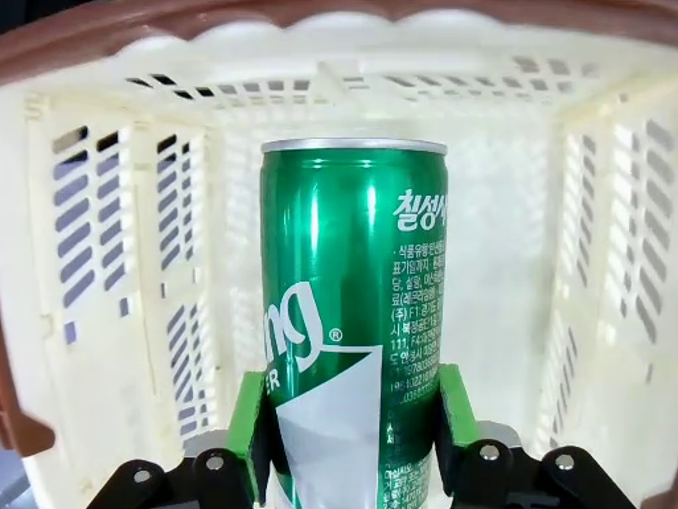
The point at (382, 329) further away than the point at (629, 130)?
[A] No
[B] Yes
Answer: [A]
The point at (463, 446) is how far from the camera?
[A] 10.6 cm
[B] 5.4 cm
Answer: [A]
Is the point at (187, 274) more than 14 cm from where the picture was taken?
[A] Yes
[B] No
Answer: [A]
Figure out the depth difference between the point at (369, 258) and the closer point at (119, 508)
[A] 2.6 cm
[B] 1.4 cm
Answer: [A]
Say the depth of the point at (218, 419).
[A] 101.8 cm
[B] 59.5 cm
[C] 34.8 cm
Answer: [C]
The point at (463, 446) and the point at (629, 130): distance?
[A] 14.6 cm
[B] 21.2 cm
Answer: [A]
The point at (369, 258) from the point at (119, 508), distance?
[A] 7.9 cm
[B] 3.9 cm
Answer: [A]
